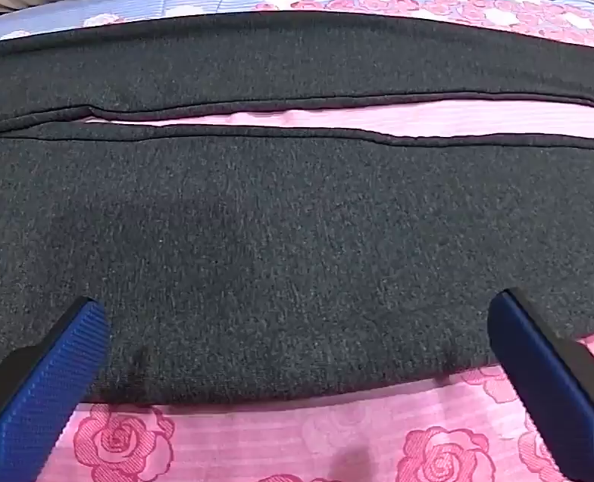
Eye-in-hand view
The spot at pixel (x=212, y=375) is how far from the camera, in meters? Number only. 0.159
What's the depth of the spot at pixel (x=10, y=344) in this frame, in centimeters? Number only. 16.2
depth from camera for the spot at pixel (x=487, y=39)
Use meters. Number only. 0.347
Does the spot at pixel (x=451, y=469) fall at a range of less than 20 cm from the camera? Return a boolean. true
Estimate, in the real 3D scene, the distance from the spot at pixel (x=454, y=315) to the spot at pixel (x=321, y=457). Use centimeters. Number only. 7.5
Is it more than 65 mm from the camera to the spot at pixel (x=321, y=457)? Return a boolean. true
